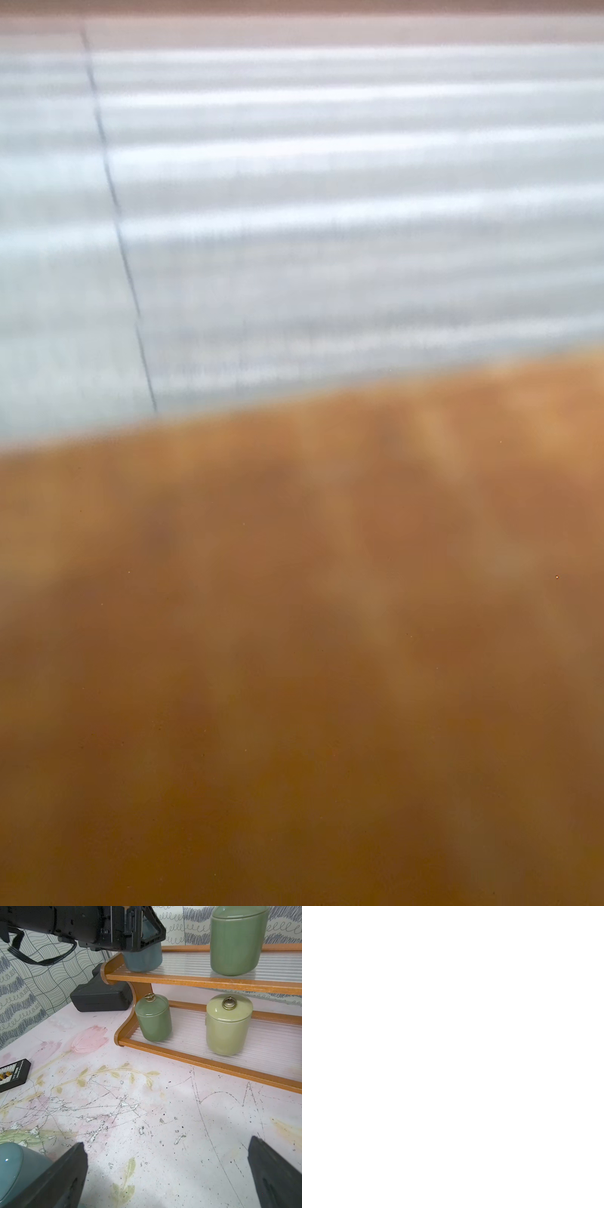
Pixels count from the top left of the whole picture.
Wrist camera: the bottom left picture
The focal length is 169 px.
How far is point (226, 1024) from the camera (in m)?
0.288
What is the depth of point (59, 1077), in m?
0.400
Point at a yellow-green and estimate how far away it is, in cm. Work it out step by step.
Location: (228, 1025)
Opposite edges: (205, 1019), (248, 1029)
Apparent size = √((248 - 205)² + (1029 - 1019)²) = 44 px
Physical size ≈ 7.6 cm
Depth = focal length × physical size / apparent size = 169 × 7.6 / 44 = 29.2 cm
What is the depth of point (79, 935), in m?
0.216
